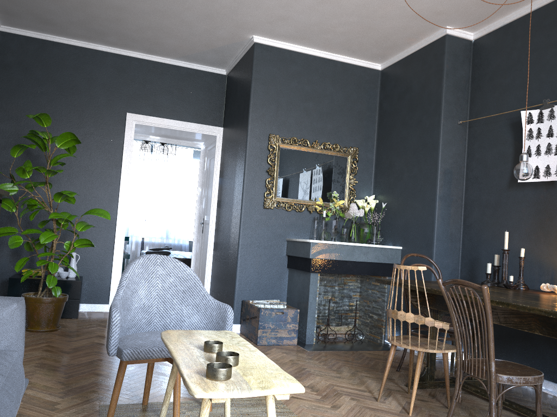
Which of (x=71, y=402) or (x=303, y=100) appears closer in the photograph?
(x=71, y=402)

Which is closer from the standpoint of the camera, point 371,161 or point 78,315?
point 78,315

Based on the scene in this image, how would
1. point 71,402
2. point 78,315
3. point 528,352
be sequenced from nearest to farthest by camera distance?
point 71,402 < point 528,352 < point 78,315

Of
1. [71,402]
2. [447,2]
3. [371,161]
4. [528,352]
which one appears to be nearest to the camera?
[71,402]

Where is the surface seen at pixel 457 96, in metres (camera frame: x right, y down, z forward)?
(1.65, -1.11, 4.45)

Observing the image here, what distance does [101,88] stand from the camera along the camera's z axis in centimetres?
548

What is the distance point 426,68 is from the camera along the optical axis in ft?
15.3

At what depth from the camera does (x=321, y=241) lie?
4.47 m

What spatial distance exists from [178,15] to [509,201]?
11.2 ft

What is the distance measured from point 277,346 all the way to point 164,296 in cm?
190

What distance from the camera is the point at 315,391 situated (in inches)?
121

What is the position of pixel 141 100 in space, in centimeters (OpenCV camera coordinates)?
(-160, -135, 563)

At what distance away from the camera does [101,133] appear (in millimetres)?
5467

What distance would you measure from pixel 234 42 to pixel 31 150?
97.8 inches

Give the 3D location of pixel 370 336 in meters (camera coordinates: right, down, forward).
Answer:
(0.94, 1.24, 4.97)

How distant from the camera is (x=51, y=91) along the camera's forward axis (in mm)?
5296

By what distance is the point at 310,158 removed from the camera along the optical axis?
16.7ft

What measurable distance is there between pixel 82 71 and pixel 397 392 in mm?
4655

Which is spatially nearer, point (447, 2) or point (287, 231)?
point (447, 2)

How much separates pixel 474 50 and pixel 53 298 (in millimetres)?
4399

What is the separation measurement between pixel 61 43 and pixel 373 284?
4302 millimetres

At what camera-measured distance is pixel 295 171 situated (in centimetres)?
503

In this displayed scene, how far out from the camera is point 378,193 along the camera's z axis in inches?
208
